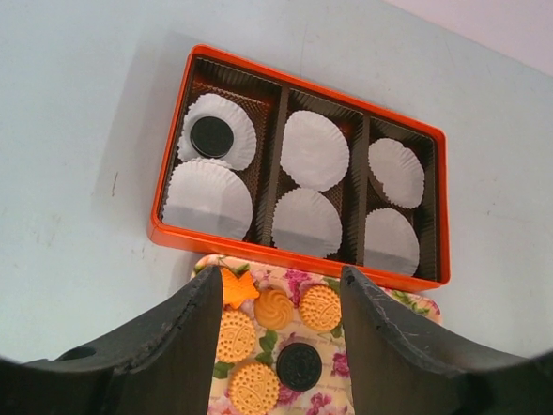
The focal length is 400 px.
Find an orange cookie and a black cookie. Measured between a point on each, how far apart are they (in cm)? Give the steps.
Orange cookie: pixel (253, 389), depth ≈ 37.4 cm
Black cookie: pixel (298, 361), depth ≈ 39.4 cm
Offset across the image ≈ 4.6 cm
Depth offset = 39.4 - 37.4 = 2.0 cm
Distance = √(offset across the image² + depth offset²) = √(4.6² + 2.0²) = 5.0 cm
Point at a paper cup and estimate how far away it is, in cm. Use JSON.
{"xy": [314, 160], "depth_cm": 46.8}
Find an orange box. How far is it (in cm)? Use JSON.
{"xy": [269, 93], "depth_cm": 45.4}
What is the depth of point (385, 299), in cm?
10.8
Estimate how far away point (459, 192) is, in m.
0.562
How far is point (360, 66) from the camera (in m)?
0.557
